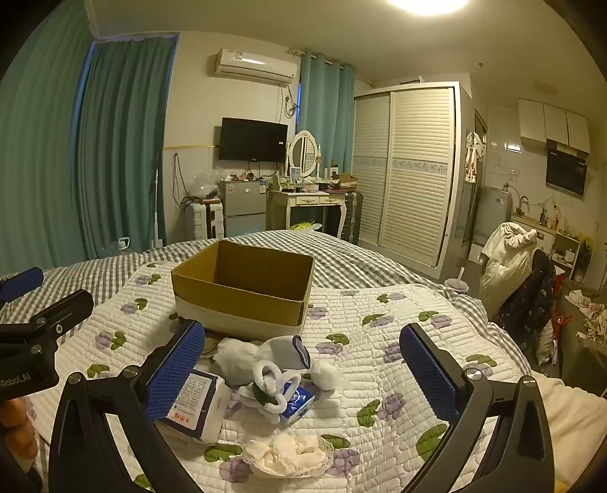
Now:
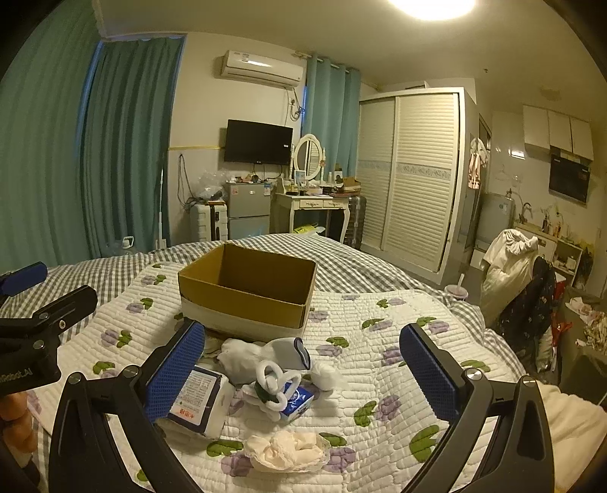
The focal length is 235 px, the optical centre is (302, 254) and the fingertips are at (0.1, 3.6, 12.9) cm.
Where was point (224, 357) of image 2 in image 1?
[219, 357]
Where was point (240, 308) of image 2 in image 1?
[237, 306]
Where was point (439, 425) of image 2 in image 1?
[445, 424]
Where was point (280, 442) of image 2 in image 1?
[280, 446]
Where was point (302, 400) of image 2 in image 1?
[302, 401]
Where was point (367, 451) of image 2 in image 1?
[371, 452]
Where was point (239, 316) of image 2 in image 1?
[235, 314]
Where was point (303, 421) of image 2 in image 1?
[304, 422]
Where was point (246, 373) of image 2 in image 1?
[243, 374]
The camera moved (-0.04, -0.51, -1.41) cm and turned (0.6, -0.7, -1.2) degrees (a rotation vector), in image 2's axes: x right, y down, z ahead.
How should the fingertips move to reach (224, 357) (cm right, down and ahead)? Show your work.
Same point in image 1: (219, 357)
Lens distortion: too large to triangulate
Depth by eye ≈ 29.2 cm
Right of the camera ≈ -11.0 cm
Down from the camera ≈ 14.3 cm
Offset = (right, down, depth) - fingertips = (-11.0, 14.3, 29.2) - (0.1, 3.6, 12.9) = (-11.1, 10.7, 16.3) cm
Between the fingers? no
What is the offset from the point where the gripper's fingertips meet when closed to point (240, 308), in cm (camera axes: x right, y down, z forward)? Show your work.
Same point in image 1: (237, 306)
Lens distortion: small
Corrected for the turn = (237, 306) rotated by (-0.6, 0.7, 1.2) degrees = (239, 307)
Disparity in x = 239 - 240 = -1 px, too small to triangulate
Depth by eye ≈ 34.4 cm
Right of the camera ≈ -9.5 cm
Down from the camera ≈ 8.2 cm
Offset = (right, down, depth) - fingertips = (-9.5, 8.2, 34.4) - (0.1, 3.6, 12.9) = (-9.6, 4.6, 21.5) cm
Between the fingers? no
